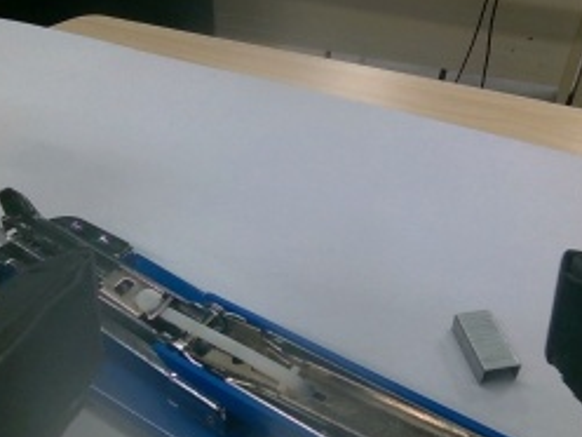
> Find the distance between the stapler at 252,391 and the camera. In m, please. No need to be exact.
About 0.13 metres.
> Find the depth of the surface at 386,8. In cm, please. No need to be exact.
Close to 135 centimetres.
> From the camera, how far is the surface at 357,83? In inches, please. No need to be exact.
I'd say 16 inches.
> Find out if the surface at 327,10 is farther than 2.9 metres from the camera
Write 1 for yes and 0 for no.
0
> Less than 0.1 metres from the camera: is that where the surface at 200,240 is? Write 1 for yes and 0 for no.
0
